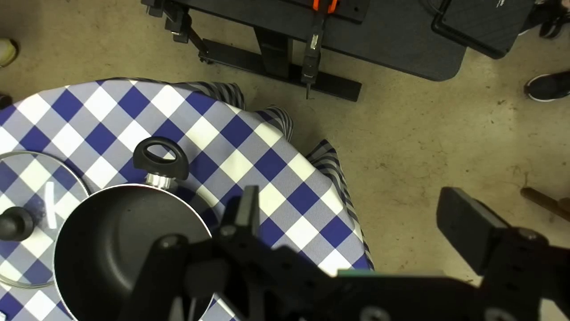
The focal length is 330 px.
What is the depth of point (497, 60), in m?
1.223
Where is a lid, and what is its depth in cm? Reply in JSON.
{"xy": [42, 187], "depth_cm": 57.4}
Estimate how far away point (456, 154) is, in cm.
125.5
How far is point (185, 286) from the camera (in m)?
0.095
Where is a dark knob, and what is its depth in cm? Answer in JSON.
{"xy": [16, 222], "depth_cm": 53.0}
